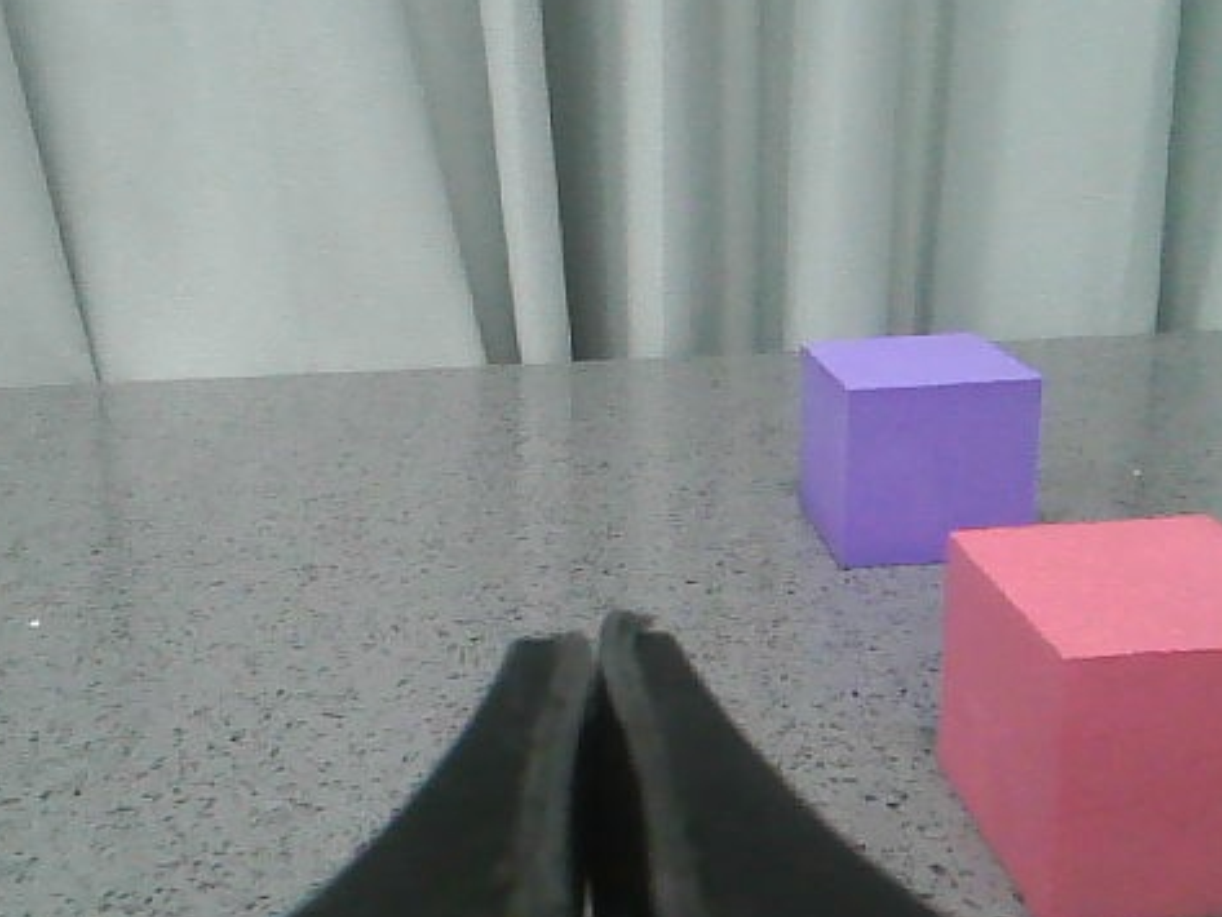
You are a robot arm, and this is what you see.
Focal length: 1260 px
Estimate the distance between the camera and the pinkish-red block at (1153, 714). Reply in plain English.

The z-distance from the camera to the pinkish-red block at (1153, 714) is 23.0 cm.

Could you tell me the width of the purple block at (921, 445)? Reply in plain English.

The purple block at (921, 445) has a width of 8.2 cm.

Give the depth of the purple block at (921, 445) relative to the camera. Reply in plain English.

Relative to the camera, the purple block at (921, 445) sits at a depth of 39.1 cm.

